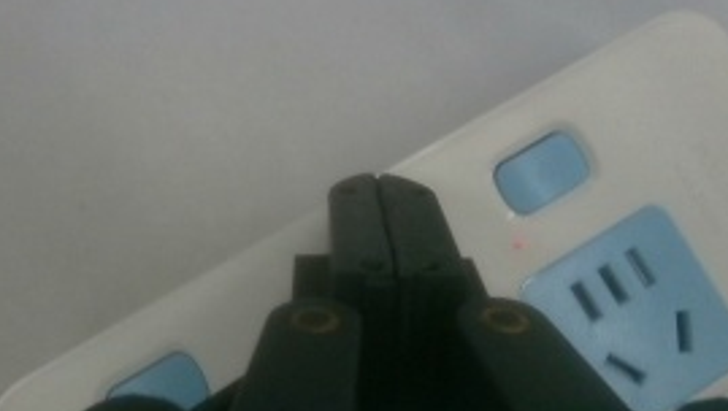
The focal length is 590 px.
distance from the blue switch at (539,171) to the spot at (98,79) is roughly 10.4 cm
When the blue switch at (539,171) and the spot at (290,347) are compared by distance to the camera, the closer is the spot at (290,347).
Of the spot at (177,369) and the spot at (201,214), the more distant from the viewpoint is the spot at (201,214).
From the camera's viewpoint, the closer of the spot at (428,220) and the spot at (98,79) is the spot at (428,220).
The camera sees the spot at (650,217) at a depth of 11.8 cm.
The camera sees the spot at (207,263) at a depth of 13.8 cm.
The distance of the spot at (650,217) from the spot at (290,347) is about 8.3 cm.
